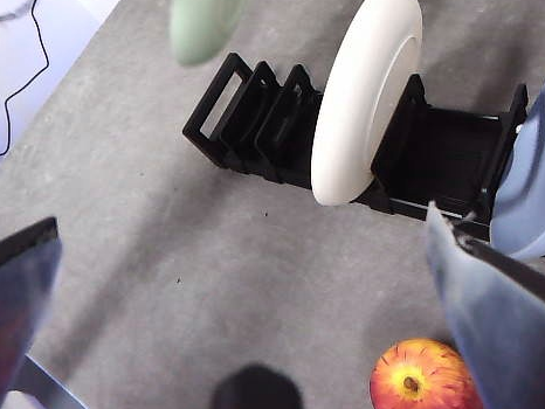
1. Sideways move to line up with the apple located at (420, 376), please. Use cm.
About 11 cm right, I think.
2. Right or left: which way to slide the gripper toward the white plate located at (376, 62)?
Right, that's it.
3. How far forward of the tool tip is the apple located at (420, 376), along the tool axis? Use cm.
I'd say 15 cm.
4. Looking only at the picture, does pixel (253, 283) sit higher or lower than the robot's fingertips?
In the picture, pixel (253, 283) appears lower than the robot's fingertips.
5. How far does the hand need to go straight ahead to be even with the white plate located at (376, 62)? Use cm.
25 cm from the fingertips.
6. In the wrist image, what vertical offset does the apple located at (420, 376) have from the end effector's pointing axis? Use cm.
That's 21 cm down, gripper frame.
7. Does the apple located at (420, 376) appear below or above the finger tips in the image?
The apple located at (420, 376) appears below the finger tips in the image.
